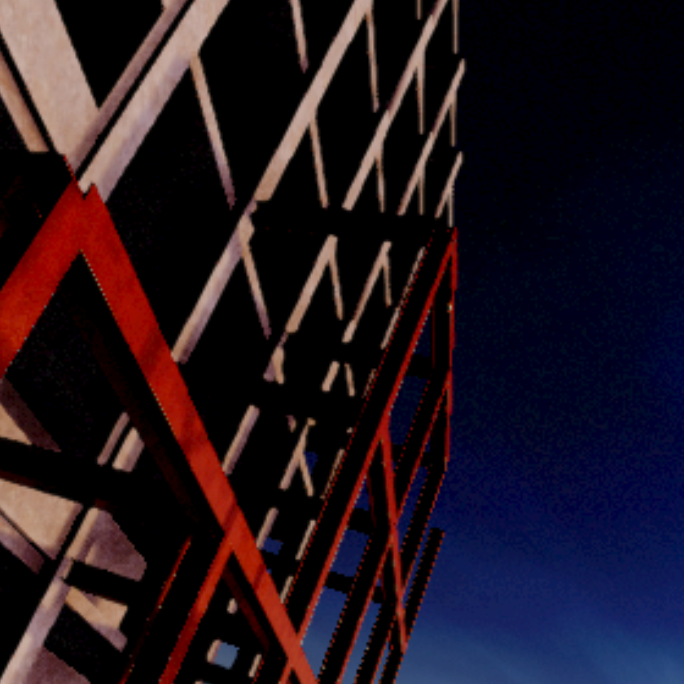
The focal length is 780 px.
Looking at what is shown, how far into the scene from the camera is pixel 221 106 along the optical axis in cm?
1934

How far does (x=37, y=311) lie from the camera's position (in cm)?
402

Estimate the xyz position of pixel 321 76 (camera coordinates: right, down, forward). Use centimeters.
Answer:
(-68, -546, 1832)

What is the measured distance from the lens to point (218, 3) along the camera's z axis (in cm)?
1344

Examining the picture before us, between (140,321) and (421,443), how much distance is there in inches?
494

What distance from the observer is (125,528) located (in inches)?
824

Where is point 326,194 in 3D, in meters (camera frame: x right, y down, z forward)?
(-0.64, -3.65, 21.77)

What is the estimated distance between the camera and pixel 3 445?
823 cm

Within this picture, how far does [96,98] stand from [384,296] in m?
18.7

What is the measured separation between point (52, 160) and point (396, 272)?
87.5ft

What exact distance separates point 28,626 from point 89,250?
8.48m

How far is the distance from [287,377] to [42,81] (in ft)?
60.2

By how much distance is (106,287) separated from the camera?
4.62 metres

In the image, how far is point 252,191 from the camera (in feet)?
52.7

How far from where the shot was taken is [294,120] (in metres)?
17.3

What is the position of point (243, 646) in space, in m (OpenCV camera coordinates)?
(-1.38, 4.30, 10.46)

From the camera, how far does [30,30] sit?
9437 millimetres

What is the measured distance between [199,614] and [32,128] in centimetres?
654
